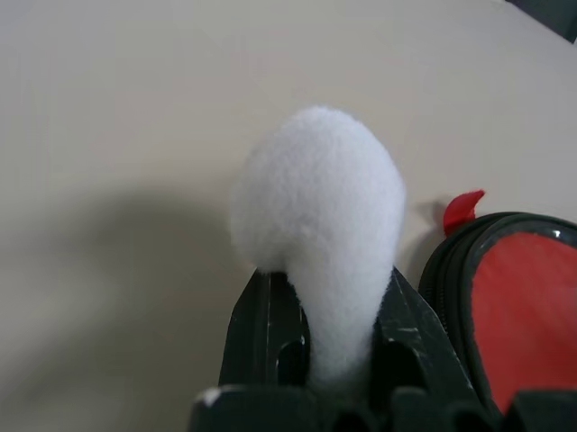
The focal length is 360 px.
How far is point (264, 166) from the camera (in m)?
0.066
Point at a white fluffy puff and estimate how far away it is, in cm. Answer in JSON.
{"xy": [319, 193], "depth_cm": 5.9}
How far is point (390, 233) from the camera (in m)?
0.062
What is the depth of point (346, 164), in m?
0.060
